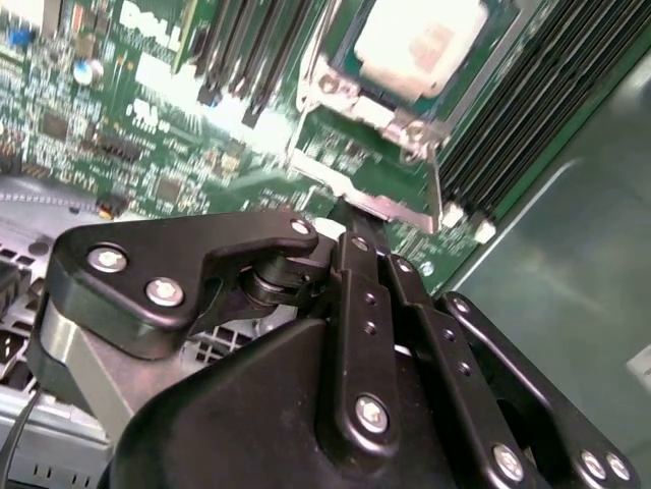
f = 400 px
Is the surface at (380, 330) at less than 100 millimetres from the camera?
yes
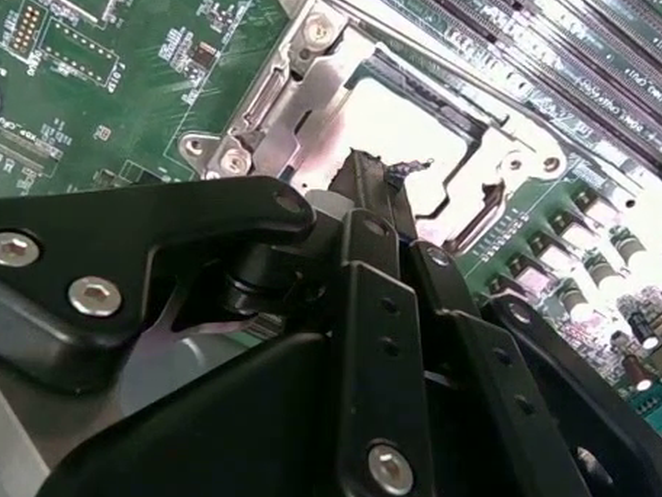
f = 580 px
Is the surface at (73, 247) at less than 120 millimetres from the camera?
yes
